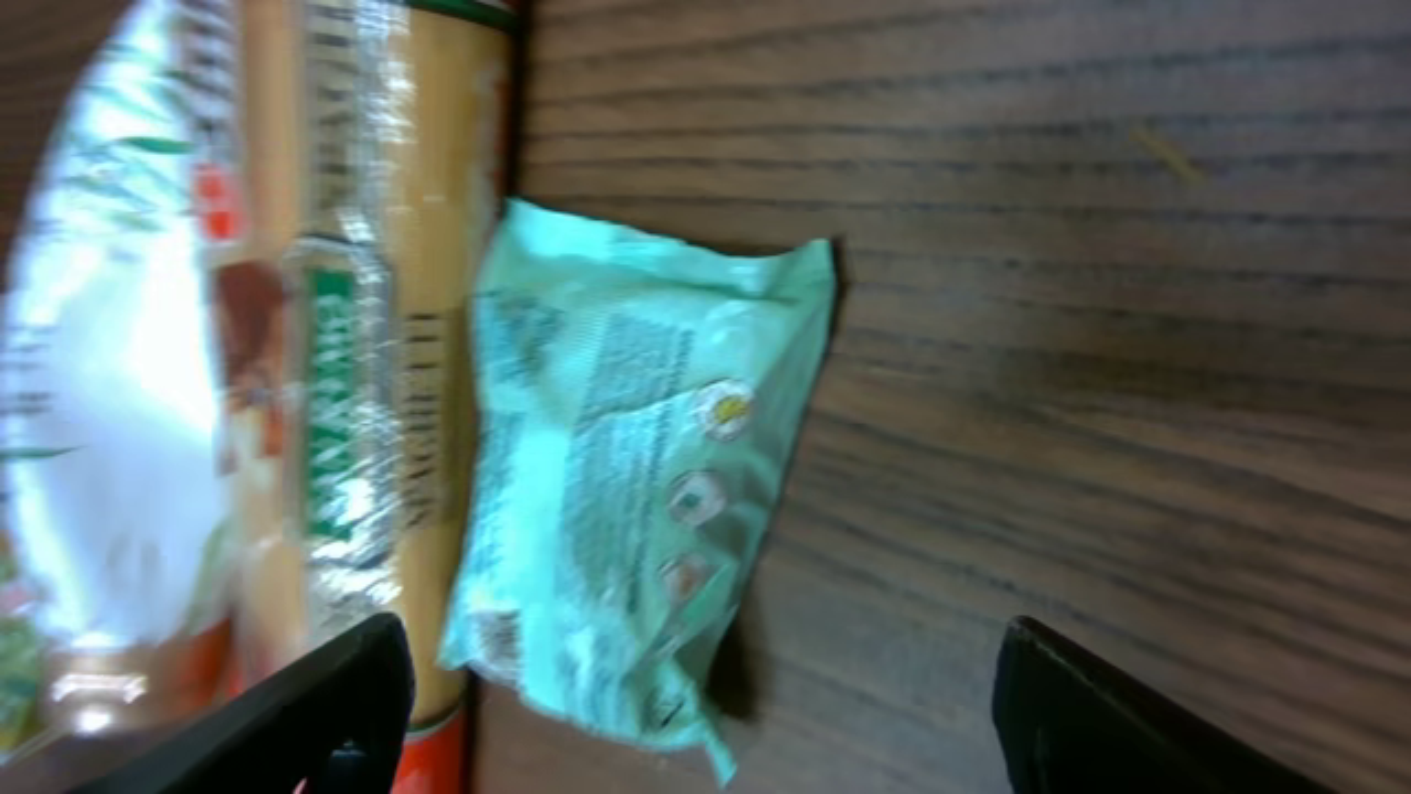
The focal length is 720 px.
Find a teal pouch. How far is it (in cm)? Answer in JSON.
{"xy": [629, 477], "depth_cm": 14.2}
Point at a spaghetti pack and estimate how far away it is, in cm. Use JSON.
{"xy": [362, 351], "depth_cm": 16.1}
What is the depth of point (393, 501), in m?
0.173
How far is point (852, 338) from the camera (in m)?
0.148
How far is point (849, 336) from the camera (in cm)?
14.8
